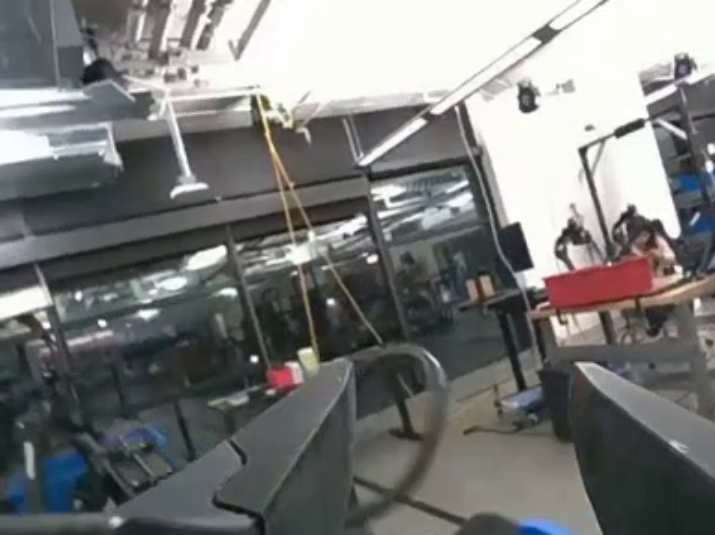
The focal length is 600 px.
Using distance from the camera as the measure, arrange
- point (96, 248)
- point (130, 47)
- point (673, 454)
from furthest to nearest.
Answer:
point (96, 248)
point (130, 47)
point (673, 454)

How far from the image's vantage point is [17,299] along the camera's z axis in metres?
4.649

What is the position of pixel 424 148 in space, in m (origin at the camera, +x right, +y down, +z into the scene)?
(0.645, -1.131, 5.749)

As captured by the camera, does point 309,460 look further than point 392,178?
No

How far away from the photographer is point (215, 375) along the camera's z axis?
493.2 centimetres

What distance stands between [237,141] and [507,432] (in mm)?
3282

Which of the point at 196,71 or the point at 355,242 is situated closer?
the point at 196,71

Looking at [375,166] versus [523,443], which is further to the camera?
[375,166]

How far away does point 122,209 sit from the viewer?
16.469ft

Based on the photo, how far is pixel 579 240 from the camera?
426.8cm

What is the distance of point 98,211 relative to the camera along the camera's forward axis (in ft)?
16.317

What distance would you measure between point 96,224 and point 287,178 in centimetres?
154.9

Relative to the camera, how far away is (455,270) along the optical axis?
559.0 cm

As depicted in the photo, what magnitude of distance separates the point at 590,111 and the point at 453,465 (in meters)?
3.437

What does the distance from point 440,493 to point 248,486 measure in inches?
151.63

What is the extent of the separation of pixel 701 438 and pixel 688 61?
6305 millimetres

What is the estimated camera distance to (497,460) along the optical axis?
385.3 cm

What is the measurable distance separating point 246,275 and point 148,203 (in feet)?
3.126

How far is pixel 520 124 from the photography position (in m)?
5.500

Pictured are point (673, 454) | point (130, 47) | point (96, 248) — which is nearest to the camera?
point (673, 454)

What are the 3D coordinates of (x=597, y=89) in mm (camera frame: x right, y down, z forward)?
(2214, -1644, 5396)

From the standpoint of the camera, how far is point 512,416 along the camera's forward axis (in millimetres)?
4489

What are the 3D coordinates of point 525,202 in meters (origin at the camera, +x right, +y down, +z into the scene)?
(1.533, -0.596, 5.383)
